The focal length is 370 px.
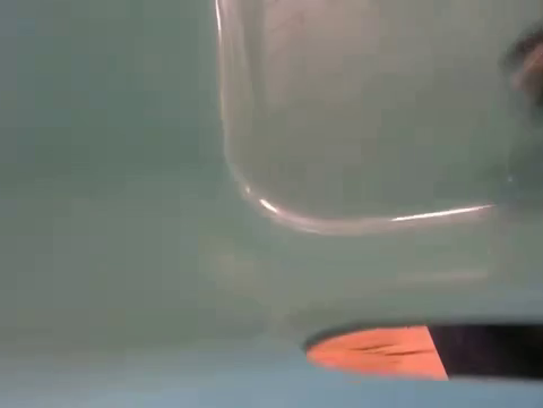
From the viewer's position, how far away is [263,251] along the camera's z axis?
149mm

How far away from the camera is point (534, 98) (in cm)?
10.0

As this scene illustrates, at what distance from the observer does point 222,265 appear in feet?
0.507

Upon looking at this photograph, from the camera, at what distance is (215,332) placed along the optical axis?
69 mm

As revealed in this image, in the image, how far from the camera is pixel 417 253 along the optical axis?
0.125 meters

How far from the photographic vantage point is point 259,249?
0.490 feet

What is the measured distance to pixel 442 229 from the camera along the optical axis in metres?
0.120

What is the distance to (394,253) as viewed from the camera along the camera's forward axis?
0.424 ft
